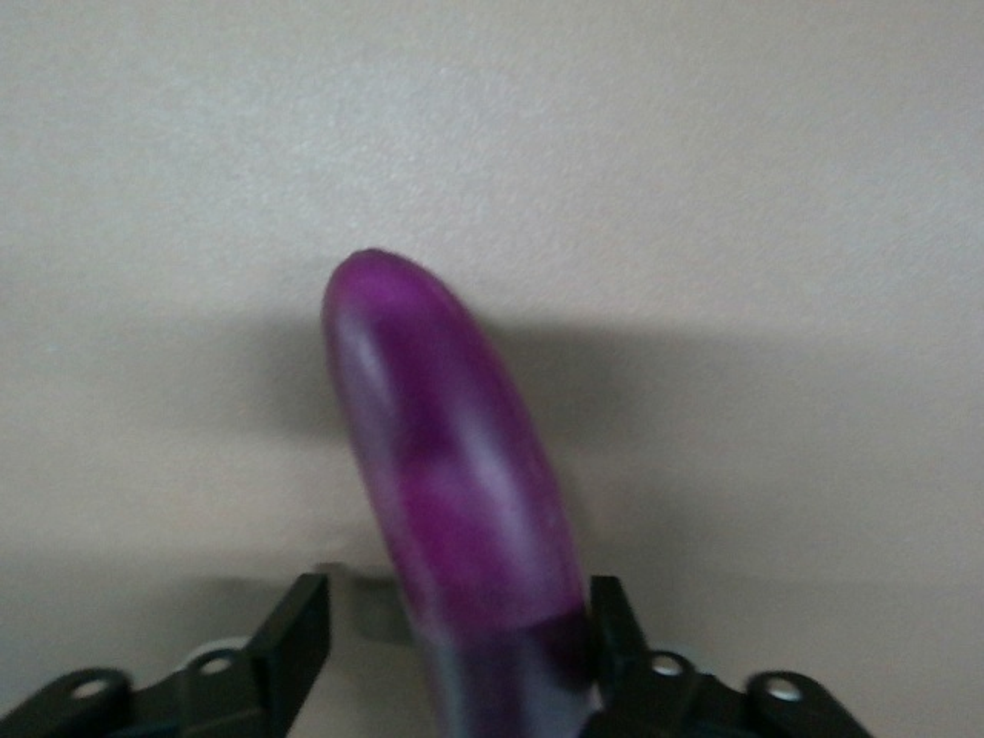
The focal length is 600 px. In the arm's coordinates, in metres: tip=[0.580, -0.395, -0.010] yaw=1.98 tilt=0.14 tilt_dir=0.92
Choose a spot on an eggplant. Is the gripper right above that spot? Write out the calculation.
Eggplant: at (455, 508)
Spot straight below the gripper: (459, 600)
Offset right in the image: about 0.000 m
Offset up in the image: about 0.043 m
Image right, in the arm's axes = (cos(yaw), sin(yaw)) = (cos(1.98), sin(1.98)) = (-0.398, 0.917)
Image up, in the arm's axes = (-sin(yaw), cos(yaw)) = (-0.917, -0.398)
Move = offset right * image right + offset up * image up = 0.000 * (-0.398, 0.917) + 0.043 * (-0.917, -0.398) = (-0.039, -0.017) m
Goal = tip + move = (0.580, -0.395) + (-0.039, -0.017) = (0.541, -0.412) m
Length of the move = sqrt((-0.039)^2 + (-0.017)^2) = 0.043 m
Lined up (within 0.02 m)? 0.043 >= 0.02, so no
